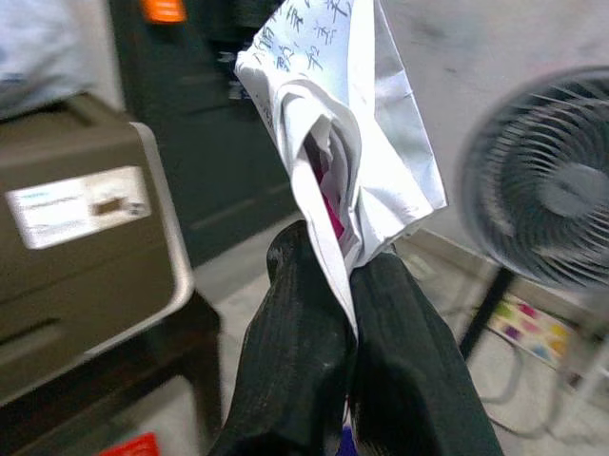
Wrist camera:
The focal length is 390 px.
Looking at the spot at pixel (348,203) and the spot at pixel (483,170), the one further back is the spot at pixel (483,170).
The camera sees the spot at pixel (104,18) at a depth of 715 millimeters.
The distance between the lens and the spot at pixel (559,128) is 443 millimeters.
Measured from the camera, the closer of the spot at pixel (214,412) and the spot at pixel (528,157) is the spot at pixel (528,157).
The range from the camera to the spot at pixel (481,306) is 673 millimeters.
Measured in 3D, the distance from the spot at pixel (483,170) to the spot at pixel (559,128) is 93 millimeters.
